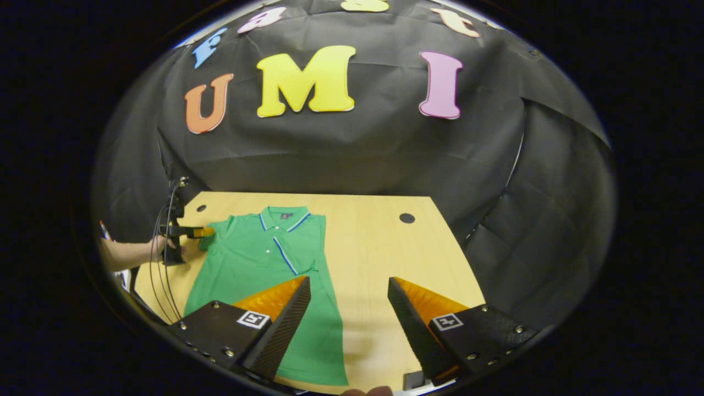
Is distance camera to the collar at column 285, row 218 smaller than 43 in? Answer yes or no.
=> Yes
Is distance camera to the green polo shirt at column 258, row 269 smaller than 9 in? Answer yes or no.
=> No
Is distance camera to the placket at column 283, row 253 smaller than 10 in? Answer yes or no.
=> No
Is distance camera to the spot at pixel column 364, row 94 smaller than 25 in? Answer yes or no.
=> Yes
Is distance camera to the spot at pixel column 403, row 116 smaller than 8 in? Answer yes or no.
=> No
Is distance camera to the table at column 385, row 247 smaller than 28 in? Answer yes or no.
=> Yes
